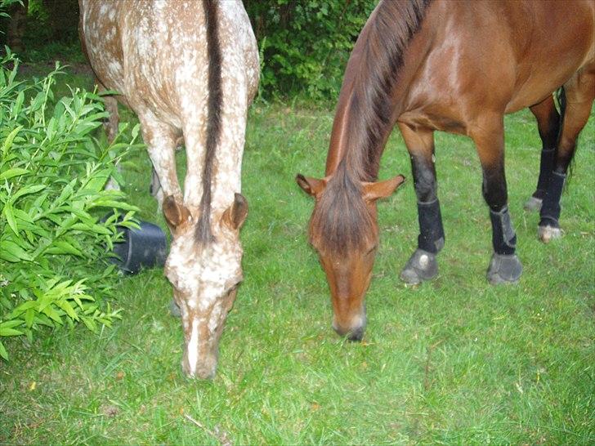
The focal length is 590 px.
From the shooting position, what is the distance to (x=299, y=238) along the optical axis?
4.84 m

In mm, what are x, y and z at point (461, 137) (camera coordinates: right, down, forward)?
(2028, -1057, 7250)

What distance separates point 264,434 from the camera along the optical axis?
283 cm

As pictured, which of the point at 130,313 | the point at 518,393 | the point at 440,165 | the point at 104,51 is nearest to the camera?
the point at 518,393

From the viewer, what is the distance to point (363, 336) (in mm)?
3389

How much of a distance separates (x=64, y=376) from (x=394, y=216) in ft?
10.2

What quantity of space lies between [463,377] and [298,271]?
1.49 meters

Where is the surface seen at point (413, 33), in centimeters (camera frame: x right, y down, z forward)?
(66, -108, 333)

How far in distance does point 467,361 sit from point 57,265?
2431 millimetres

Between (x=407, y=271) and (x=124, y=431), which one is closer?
(x=124, y=431)

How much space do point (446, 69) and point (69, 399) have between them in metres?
2.79

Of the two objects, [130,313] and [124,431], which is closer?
[124,431]

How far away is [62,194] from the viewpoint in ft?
8.80

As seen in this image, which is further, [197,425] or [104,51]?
[104,51]

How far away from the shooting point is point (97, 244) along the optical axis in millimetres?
3770

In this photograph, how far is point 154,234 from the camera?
413 centimetres

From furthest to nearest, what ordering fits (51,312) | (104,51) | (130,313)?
(104,51) > (130,313) > (51,312)

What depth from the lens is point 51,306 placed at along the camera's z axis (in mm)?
2756

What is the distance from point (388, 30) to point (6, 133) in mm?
2071

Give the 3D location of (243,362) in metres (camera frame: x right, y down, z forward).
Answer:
(-0.31, 0.80, 3.35)

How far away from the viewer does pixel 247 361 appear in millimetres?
3359

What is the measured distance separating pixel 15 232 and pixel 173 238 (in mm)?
704

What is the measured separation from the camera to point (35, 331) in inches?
134
